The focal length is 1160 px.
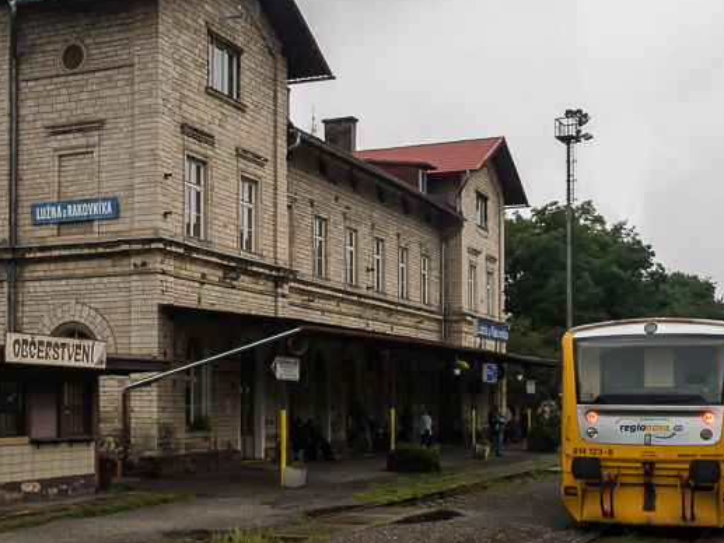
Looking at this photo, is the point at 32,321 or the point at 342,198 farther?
the point at 342,198

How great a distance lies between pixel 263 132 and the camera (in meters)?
28.0

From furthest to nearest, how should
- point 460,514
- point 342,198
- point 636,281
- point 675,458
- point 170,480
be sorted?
point 636,281
point 342,198
point 170,480
point 460,514
point 675,458

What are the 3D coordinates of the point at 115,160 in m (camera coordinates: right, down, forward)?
(-5.10, -2.31, 23.65)

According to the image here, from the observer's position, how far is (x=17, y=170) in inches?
964

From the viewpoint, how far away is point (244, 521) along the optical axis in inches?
640

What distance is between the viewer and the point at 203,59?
2540 cm

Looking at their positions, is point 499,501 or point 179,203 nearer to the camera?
point 499,501

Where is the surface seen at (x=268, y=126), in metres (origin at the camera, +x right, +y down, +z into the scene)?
(-2.30, -3.55, 28.27)

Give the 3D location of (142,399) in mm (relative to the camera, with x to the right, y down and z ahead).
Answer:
(-4390, 2564, 22866)

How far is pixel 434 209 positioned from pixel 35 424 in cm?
2541

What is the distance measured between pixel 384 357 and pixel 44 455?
62.6ft

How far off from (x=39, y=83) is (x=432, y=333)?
71.1ft

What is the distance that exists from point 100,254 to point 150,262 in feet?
4.10

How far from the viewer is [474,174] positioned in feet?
147

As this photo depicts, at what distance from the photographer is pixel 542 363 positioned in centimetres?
3903

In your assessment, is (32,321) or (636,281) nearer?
(32,321)

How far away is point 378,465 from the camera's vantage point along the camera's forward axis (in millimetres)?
28467

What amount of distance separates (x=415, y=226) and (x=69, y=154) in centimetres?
1904

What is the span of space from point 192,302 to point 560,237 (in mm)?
43618

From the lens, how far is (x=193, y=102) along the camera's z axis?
24900 millimetres

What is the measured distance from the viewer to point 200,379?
2481cm

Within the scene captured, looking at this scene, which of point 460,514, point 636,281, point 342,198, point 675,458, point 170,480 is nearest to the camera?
point 675,458
